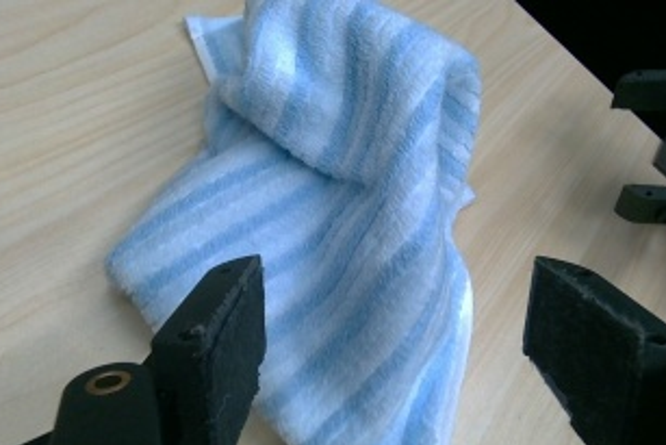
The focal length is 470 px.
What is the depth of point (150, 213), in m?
0.16
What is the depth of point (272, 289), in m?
0.17
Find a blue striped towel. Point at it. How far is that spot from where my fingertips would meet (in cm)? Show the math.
Where the fingertips would meet: at (396, 291), depth ≈ 11.4 cm
Blue striped towel: at (322, 185), depth ≈ 17.9 cm
Forward = object depth - fingertip depth = 17.9 - 11.4 = 6.5 cm
Right of the fingertips ≈ -2.2 cm
Down from the fingertips ≈ -3.6 cm
Total distance = sqrt(forward^2 + right^2 + down^2) = sqrt(6.5^2 + (-2.2)^2 + (-3.6)^2) = 7.7 cm
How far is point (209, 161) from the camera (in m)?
0.18
